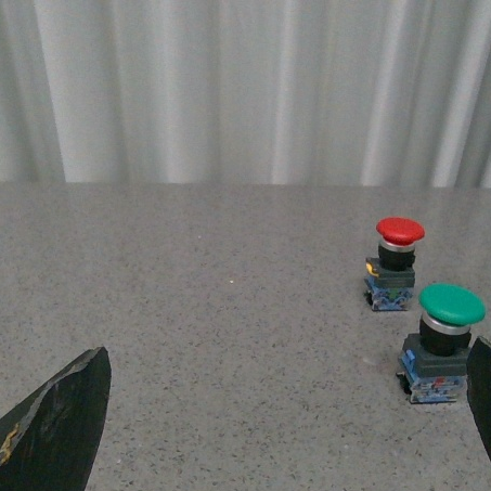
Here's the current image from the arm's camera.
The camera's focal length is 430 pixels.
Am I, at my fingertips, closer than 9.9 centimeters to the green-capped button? No.
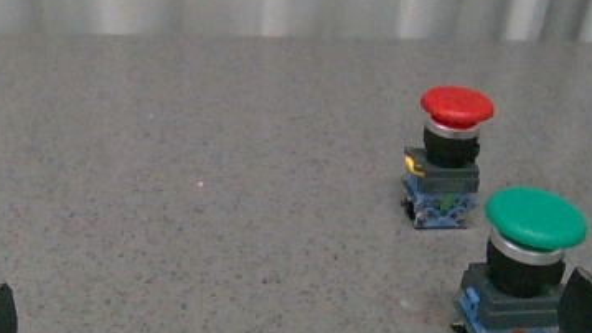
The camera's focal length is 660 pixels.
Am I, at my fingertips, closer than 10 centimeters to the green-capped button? No.
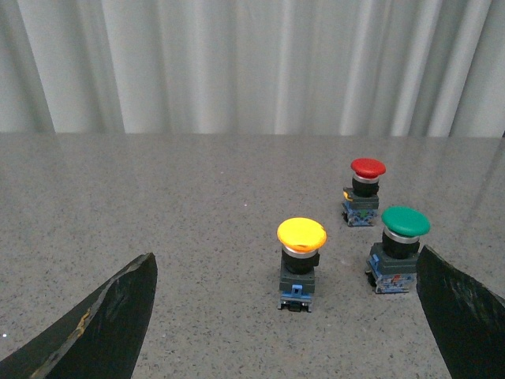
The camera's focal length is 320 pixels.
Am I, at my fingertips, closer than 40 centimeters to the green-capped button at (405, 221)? Yes.
